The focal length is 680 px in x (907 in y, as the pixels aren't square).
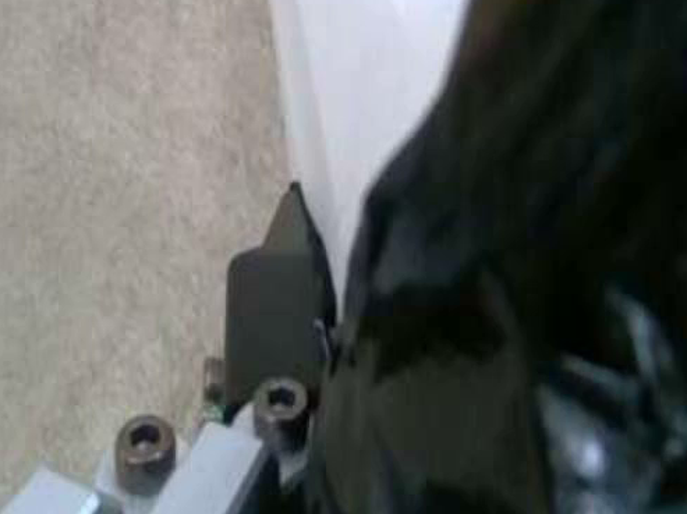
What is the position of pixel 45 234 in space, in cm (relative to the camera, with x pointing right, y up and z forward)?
(-15.5, 0.8, 33.6)

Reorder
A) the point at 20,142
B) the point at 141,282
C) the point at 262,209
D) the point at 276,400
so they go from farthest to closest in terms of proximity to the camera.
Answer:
the point at 262,209 > the point at 141,282 > the point at 20,142 > the point at 276,400

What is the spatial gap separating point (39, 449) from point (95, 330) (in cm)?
5.3

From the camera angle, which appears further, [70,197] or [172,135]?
[172,135]

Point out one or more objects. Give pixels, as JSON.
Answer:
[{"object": "bag", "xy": [650, 195]}]

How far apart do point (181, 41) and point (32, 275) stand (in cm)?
13.6

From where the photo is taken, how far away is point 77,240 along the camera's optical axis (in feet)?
1.14

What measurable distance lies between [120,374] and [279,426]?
0.28 metres

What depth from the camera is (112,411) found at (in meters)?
0.35

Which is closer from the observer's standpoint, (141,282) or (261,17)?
(141,282)

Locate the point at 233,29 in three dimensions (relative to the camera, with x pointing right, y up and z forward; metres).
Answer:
(-0.069, 0.106, 0.416)

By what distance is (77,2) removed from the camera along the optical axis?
0.35 m

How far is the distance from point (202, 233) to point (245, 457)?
0.32 meters

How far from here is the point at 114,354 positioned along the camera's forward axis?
357 millimetres

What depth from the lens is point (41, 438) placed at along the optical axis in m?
0.33

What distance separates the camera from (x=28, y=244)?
33.0 centimetres

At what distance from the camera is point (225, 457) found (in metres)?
0.08

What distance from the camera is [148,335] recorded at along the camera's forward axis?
1.212 ft
